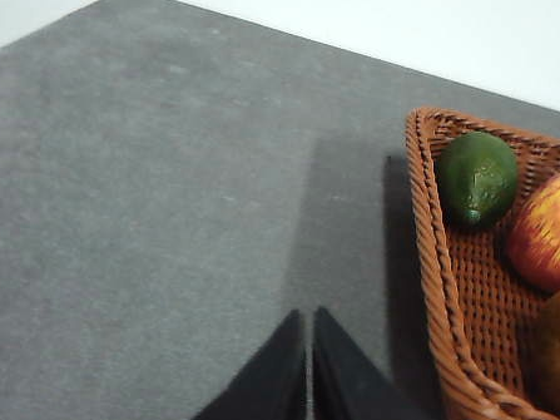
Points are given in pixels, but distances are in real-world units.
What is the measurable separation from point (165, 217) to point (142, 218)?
0.014 meters

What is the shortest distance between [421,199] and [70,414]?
0.200 metres

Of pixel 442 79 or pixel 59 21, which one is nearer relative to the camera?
pixel 59 21

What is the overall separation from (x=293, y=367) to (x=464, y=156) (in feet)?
1.023

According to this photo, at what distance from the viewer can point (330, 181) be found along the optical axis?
0.424 meters

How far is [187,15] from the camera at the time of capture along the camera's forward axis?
2.216 ft

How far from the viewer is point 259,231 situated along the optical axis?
1.157 feet

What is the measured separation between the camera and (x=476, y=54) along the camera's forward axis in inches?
27.06

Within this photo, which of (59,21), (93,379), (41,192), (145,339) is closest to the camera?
(93,379)

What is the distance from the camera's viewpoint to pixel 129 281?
29.3cm

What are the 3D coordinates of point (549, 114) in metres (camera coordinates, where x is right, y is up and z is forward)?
(0.335, 0.118, 0.689)

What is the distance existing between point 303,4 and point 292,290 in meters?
0.465

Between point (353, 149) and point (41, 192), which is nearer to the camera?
point (41, 192)

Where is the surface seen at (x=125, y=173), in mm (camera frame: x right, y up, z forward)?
(-98, 23, 370)

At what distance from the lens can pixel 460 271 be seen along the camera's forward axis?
0.349 meters

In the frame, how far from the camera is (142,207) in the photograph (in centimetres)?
34.5

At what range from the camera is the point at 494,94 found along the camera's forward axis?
27.65 inches

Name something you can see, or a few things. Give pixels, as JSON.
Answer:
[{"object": "basket", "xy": [465, 300]}]
